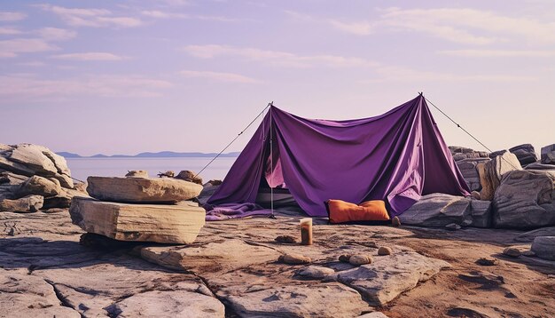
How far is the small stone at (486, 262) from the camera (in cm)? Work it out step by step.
Edge pixels: (475, 261), (498, 262)
Actual span ≈ 22.4 cm
Span in the image = √((498 - 475)² + (262 - 261)²) = 23 px
Focal length ≈ 540 px
Distance = focal length × actual span / span in the image = 540 × 22.4 / 23 = 525.9 cm
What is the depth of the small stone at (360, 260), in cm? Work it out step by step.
Edge pixels: (348, 260), (372, 260)
Actual span ≈ 21.5 cm
Span in the image = 372 - 348 = 24 px
Distance = focal length × actual span / span in the image = 540 × 21.5 / 24 = 483.8 cm
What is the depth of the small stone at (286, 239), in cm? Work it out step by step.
Edge pixels: (274, 239), (296, 240)
Actual span ≈ 25.4 cm
Span in the image = √((296 - 274)² + (240 - 239)²) = 22 px
Distance = focal length × actual span / span in the image = 540 × 25.4 / 22 = 623.5 cm
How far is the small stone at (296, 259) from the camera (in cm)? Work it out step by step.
Edge pixels: (278, 258), (311, 260)
Actual span ≈ 30.9 cm
Span in the image = √((311 - 278)² + (260 - 258)²) = 33 px
Distance = focal length × actual span / span in the image = 540 × 30.9 / 33 = 505.6 cm
